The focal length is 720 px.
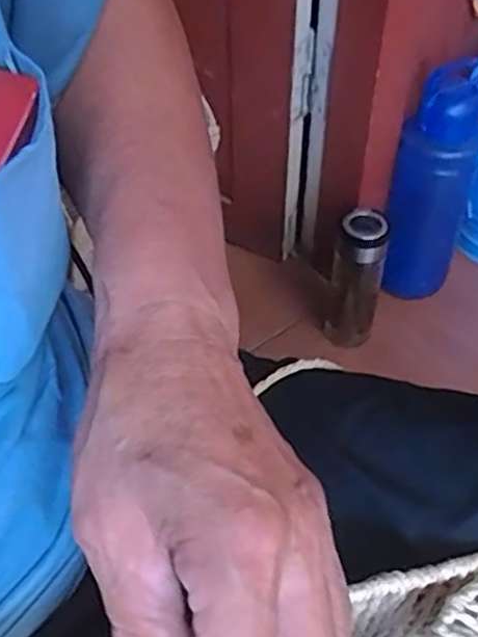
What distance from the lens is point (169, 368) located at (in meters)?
0.24

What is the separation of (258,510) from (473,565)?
141 mm

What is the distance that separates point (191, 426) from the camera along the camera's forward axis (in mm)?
229

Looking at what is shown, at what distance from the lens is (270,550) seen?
0.21 meters

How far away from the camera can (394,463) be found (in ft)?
1.11

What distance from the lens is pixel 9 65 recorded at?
0.835 feet

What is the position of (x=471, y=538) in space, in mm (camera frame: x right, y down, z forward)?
(103, 97, 307)

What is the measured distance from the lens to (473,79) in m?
0.89

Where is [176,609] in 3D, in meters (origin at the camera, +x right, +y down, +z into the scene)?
(-0.021, 0.096, 0.232)

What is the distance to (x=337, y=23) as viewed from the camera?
83.8cm

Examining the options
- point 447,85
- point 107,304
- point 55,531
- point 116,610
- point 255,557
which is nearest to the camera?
point 255,557

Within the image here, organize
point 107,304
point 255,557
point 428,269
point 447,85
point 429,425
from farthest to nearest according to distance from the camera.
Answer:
1. point 428,269
2. point 447,85
3. point 429,425
4. point 107,304
5. point 255,557

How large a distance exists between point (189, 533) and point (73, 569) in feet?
0.41

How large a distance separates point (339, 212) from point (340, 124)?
0.389 feet

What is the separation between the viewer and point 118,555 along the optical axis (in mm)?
228

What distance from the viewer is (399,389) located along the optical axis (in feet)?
1.25

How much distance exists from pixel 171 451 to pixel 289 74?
0.74 meters

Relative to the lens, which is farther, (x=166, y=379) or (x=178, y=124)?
(x=178, y=124)

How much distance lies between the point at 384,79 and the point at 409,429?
1.898ft

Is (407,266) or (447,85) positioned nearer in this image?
(447,85)

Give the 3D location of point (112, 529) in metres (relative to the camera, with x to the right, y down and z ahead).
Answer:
(-0.040, 0.068, 0.227)

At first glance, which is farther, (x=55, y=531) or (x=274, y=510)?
(x=55, y=531)

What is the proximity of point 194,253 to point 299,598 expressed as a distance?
0.14 metres
